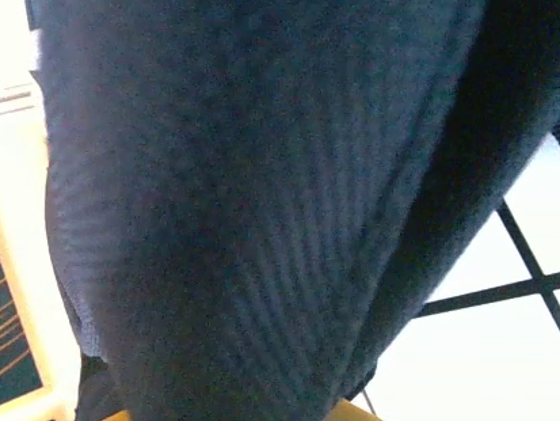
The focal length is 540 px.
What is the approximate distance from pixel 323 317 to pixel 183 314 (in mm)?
15

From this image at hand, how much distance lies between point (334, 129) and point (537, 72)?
0.025 metres

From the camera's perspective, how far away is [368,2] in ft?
0.145

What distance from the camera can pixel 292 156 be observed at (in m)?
0.048

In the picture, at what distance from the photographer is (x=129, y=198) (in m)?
0.050

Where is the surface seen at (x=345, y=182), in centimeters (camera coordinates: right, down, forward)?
(0.6, -0.3, 5.1)

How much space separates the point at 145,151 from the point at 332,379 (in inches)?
1.30

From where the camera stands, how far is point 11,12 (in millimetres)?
589

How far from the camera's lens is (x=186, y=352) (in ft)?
0.183

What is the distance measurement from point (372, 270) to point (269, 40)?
27 millimetres

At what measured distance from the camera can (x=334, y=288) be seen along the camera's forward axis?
0.057 metres

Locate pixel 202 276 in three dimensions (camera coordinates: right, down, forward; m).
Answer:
(-0.008, 0.006, 0.052)

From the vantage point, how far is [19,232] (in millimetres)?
712

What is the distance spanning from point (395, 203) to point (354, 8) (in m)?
0.020

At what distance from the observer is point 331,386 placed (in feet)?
0.201

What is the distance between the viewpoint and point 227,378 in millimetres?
57

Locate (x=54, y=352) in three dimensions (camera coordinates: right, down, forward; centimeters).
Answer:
(-30.0, 18.9, 68.2)
